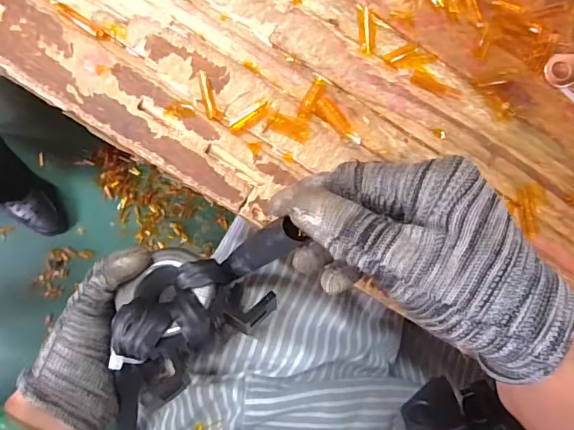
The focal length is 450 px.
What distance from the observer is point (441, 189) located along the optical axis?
168 millimetres

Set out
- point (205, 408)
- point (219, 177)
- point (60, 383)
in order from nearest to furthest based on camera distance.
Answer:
1. point (219, 177)
2. point (60, 383)
3. point (205, 408)

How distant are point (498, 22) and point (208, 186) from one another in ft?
0.605

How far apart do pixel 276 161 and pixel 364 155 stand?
4.8 cm

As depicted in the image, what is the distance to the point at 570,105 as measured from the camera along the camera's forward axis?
24.1 centimetres

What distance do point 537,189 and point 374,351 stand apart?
19.7cm

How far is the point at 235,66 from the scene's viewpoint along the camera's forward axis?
24.1cm

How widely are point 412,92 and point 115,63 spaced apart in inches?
6.18

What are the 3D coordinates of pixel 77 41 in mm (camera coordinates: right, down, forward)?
(-107, -89, 240)

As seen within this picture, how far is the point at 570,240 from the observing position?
0.238 meters

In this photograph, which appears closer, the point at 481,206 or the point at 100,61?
the point at 481,206

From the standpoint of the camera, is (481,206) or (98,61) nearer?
(481,206)

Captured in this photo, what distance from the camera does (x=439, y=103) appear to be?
241mm

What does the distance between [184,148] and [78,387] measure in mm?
171

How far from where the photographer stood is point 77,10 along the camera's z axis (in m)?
0.241

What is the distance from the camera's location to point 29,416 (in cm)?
28.3

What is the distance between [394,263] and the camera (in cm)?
16.5

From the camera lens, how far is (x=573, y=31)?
0.794 ft

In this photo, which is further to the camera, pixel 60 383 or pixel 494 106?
pixel 60 383

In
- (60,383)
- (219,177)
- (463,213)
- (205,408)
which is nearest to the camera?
(463,213)

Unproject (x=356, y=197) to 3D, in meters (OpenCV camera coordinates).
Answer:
(0.030, -0.007, 0.189)

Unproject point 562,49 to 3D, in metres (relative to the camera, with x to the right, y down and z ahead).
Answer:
(0.156, -0.094, 0.242)

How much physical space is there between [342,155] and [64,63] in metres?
0.150
